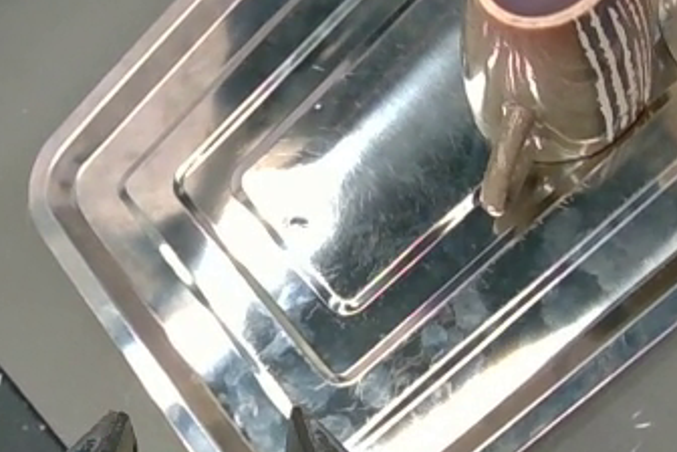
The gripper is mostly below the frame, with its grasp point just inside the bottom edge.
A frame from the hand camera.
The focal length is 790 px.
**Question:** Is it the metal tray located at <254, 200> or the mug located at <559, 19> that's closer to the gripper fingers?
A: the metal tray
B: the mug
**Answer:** B

